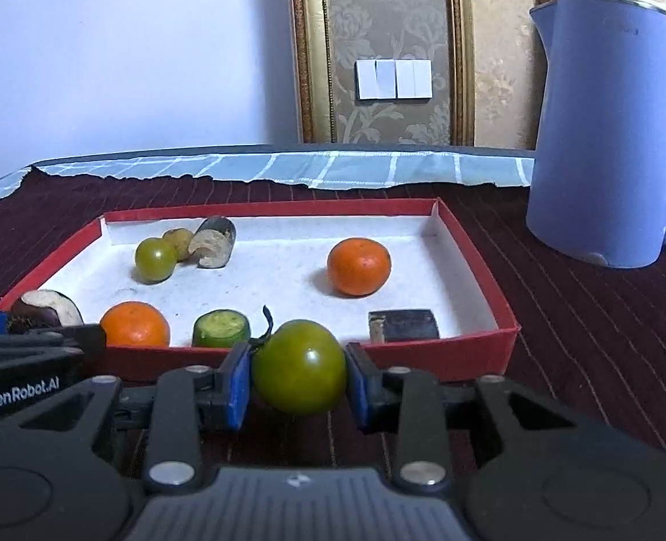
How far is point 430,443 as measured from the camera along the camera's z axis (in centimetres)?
6.8

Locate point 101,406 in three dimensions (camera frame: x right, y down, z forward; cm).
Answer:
(-4.4, 2.7, 7.2)

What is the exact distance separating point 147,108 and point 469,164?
783 millimetres

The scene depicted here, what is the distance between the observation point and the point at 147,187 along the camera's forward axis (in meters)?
0.530

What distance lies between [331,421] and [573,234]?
26.0cm

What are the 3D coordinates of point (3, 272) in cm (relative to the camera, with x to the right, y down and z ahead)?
(-32.5, 0.7, 33.5)

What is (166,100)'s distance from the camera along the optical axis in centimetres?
92.2

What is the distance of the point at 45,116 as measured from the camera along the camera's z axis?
0.893 metres

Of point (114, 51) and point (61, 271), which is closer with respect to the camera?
point (61, 271)

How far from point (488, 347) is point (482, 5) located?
978 mm

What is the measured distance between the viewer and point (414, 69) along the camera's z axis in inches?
33.81

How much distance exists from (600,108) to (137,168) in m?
0.654

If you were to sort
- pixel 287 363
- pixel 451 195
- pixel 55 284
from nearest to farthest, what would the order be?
pixel 287 363
pixel 55 284
pixel 451 195

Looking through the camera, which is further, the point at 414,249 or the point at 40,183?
the point at 40,183

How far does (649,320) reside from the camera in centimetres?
23.9

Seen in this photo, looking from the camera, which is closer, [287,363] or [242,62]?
[287,363]

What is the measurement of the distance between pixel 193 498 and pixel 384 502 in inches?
1.05

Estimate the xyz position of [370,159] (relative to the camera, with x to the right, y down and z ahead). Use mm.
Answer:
(54, -154, 584)

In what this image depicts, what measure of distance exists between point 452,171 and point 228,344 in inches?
16.28

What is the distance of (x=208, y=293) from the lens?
0.978 ft

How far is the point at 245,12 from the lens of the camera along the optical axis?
84.3 cm

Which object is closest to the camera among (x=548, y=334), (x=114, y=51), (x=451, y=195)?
(x=548, y=334)

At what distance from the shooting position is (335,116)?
0.893 m
